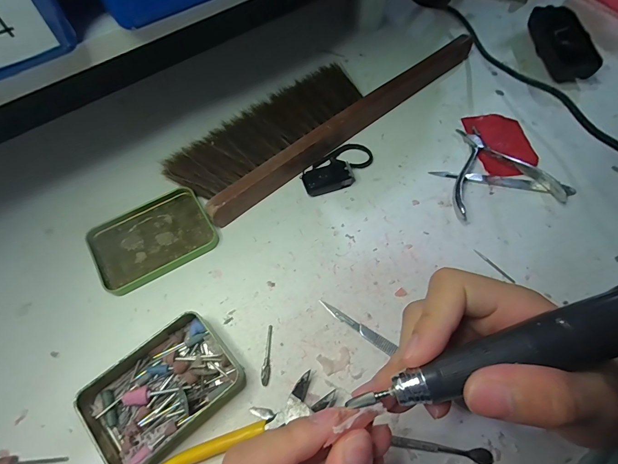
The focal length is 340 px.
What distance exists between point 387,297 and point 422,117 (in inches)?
8.62

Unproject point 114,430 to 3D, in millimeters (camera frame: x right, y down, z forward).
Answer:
(-133, 136, 225)

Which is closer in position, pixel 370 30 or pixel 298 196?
pixel 298 196

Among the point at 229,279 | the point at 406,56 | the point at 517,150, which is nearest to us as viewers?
the point at 229,279

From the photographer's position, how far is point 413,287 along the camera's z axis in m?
0.279

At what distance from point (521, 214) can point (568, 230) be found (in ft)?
0.140

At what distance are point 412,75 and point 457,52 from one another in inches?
2.97

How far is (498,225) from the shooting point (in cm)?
30.9

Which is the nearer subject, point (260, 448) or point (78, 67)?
point (260, 448)

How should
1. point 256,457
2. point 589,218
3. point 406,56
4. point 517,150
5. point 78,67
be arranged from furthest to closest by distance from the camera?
point 406,56 > point 517,150 > point 589,218 > point 78,67 > point 256,457

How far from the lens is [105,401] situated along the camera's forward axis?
0.232m

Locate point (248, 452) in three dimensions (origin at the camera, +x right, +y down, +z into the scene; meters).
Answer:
(-0.025, 0.091, 0.133)

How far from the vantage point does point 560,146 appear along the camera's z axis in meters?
0.355

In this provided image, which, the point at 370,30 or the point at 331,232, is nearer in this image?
the point at 331,232

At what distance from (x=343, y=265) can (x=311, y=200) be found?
0.073 meters

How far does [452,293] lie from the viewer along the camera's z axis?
15.1 centimetres

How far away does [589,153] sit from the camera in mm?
344

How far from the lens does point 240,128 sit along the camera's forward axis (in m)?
0.342

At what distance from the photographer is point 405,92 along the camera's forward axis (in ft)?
1.279

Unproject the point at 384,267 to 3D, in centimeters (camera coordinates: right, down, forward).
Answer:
(6.6, 3.1, 28.9)

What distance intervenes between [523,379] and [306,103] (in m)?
0.312

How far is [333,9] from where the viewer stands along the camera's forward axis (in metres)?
0.474

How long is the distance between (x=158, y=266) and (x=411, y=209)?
0.767ft
